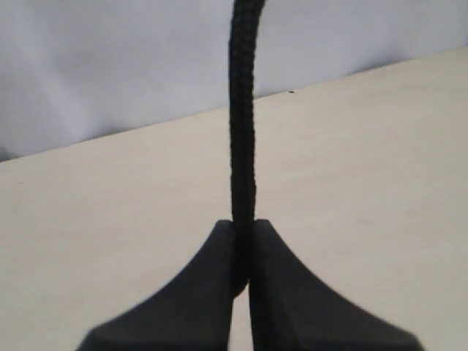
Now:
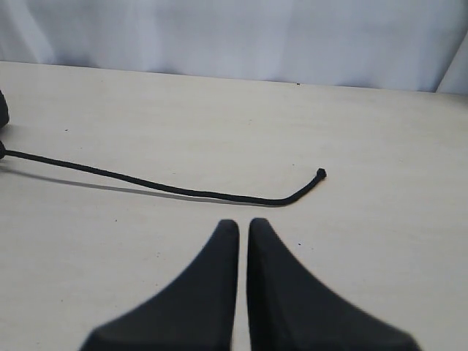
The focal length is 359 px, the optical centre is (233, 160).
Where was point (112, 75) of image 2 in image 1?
[36, 166]
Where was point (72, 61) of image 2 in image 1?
out of view
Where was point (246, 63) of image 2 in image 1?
[209, 89]
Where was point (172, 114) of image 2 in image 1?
[120, 219]
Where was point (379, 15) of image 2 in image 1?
out of view
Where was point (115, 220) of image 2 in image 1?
out of view
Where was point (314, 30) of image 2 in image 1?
[290, 14]
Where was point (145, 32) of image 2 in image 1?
[56, 95]
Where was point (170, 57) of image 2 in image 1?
[104, 114]
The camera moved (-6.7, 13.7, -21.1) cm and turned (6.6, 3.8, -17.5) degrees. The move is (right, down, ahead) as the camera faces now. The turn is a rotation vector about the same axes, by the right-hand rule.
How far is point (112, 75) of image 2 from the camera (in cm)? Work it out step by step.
Match in image 1: (36, 166)
Lens distortion: small
With the camera's turn undone = (36, 166) rotated by (-6.6, -3.8, 17.5) degrees = (6, 142)
Disparity in x = 6 − 112 = -106 px
Pixels from centre = 6 − 233 = -227 px
Depth = (focal length × move right − pixels from centre × move ahead) ÷ disparity = (359 × (-6.7) − (-227) × (-21.1)) ÷ (-106) = (-2405.3 − 4789.7) ÷ (-106) = -7195 ÷ (-106) = 67.9 cm
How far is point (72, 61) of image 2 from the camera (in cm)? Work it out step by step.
Match in image 1: out of view, so can't triangulate
Depth by eye ≈ 71.0 cm
